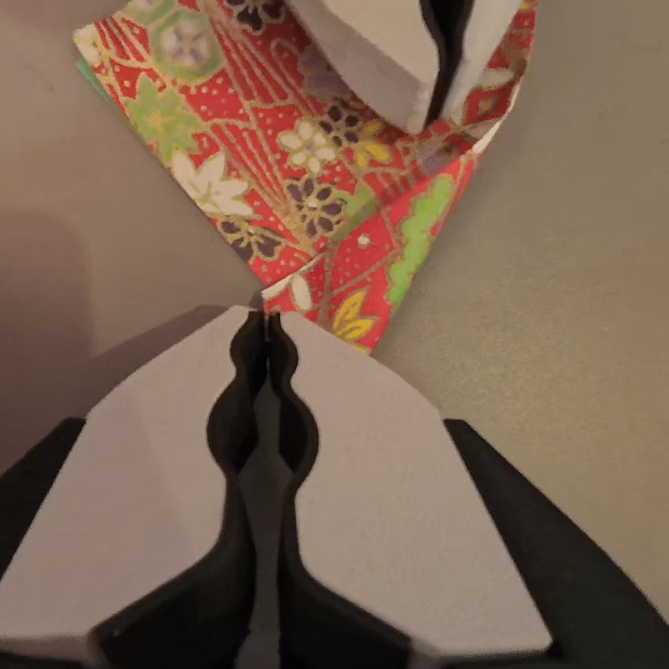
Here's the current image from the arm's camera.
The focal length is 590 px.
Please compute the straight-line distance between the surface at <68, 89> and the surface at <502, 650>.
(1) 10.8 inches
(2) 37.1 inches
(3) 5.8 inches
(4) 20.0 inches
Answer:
(3)
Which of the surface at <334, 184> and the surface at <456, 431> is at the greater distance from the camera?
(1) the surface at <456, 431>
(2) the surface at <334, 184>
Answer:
(2)
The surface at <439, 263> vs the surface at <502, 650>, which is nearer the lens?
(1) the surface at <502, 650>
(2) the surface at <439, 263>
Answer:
(1)
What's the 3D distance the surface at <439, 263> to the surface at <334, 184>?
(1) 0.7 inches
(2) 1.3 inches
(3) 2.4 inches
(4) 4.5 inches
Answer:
(2)
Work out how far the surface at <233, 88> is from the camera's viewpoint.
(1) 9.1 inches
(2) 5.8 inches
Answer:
(2)
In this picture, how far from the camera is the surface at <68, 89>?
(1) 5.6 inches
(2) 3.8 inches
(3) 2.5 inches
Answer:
(1)
